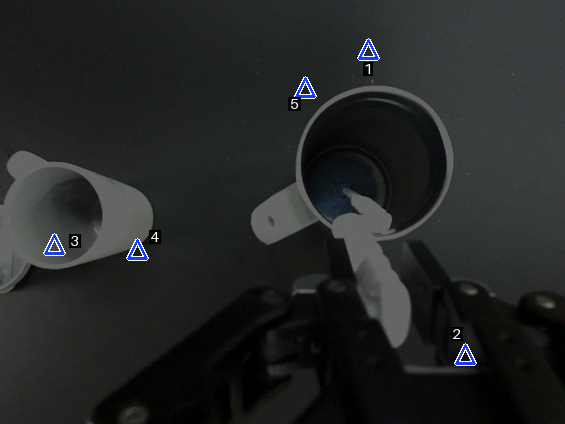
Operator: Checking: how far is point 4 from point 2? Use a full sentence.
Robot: The actual distance between point 4 and point 2 is close to 17.1 inches.
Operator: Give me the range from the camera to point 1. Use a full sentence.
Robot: Looking through the camera, point 1 is about 18.9 inches away.
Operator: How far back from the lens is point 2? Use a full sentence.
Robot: The estimated depth of point 2 from the camera is 4.1 inches.
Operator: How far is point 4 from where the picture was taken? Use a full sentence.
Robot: The distance between the lens and point 4 is 19.4 inches.
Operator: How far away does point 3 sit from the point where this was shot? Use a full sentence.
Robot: Point 3 lies at roughly 16.3 inches from the camera.
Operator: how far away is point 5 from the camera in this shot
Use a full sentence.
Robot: The scene depth at point 5 is 19.0 inches.
